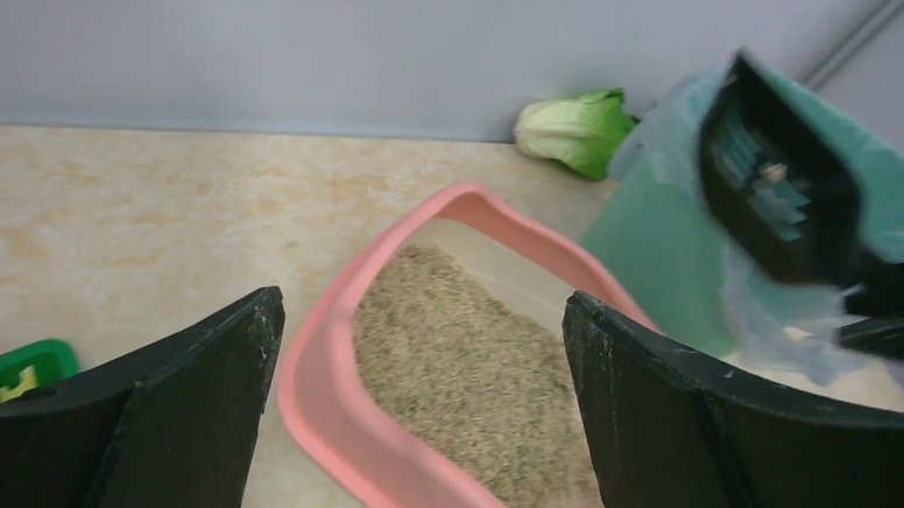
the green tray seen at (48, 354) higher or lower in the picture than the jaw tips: lower
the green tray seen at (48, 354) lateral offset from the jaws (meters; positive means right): -0.271
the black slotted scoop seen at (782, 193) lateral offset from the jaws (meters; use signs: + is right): 0.215
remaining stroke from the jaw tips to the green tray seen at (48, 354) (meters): 0.088
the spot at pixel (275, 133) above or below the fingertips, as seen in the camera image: above
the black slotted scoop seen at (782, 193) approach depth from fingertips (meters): 0.129
